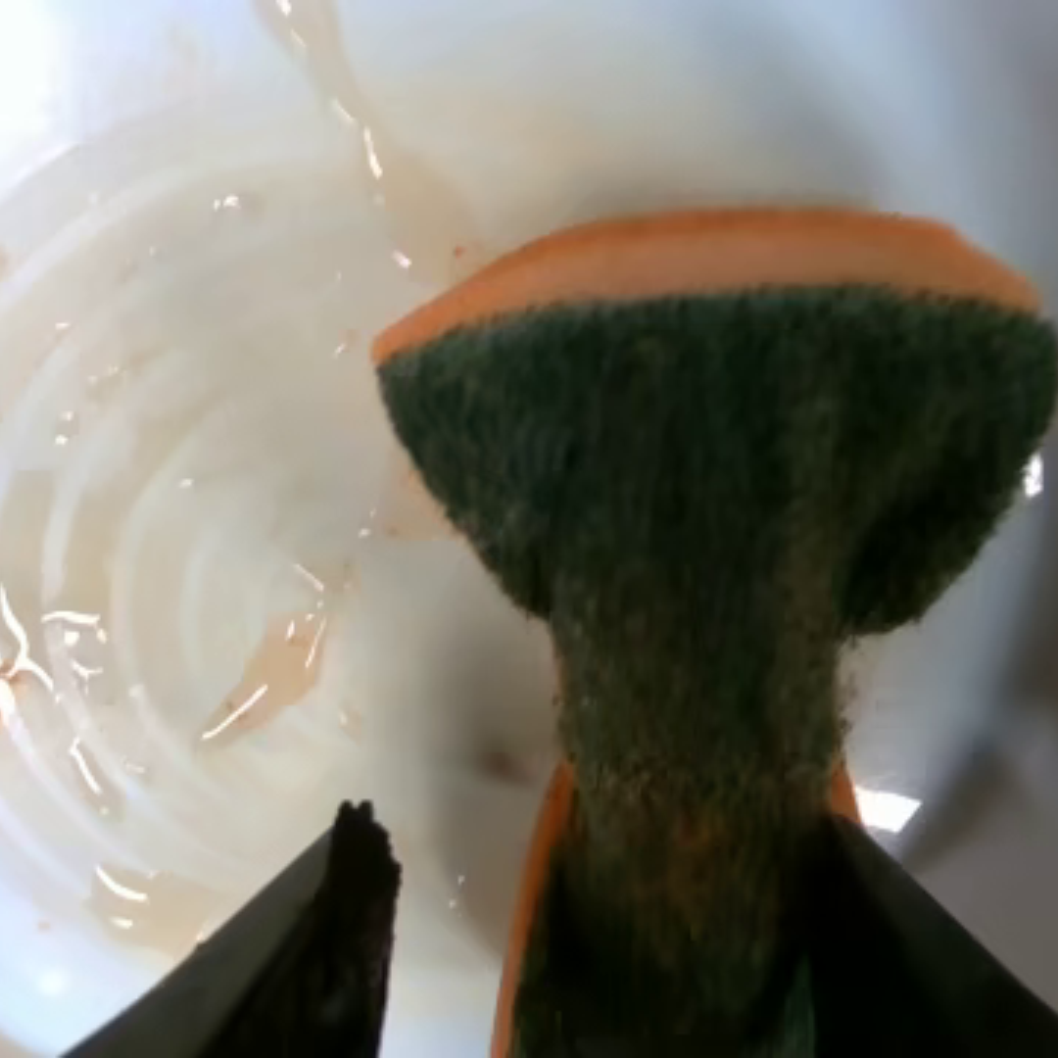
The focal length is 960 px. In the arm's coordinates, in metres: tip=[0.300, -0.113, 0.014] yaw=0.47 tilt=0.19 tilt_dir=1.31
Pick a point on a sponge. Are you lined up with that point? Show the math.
Sponge: at (718, 401)
Going straight down, the gripper lands at: (589, 869)
Gap right in the image ≈ 0.007 m
Gap up in the image ≈ 0.050 m
Image right, in the arm's axes = (cos(yaw), sin(yaw)) = (cos(0.47), sin(0.47)) = (0.892, 0.453)
Image up, in the arm's axes = (-sin(yaw), cos(yaw)) = (-0.453, 0.892)
Move = gap right × image right + gap up × image up = 0.007 × (0.892, 0.453) + 0.050 × (-0.453, 0.892) = (-0.016, 0.048) m
Goal = tip + move = (0.300, -0.113) + (-0.016, 0.048) = (0.284, -0.065) m
Length of the move = √((-0.016)² + 0.048²) = 0.051 m
Lined up (within 0.02 m)? 0.051 ≥ 0.02, so no
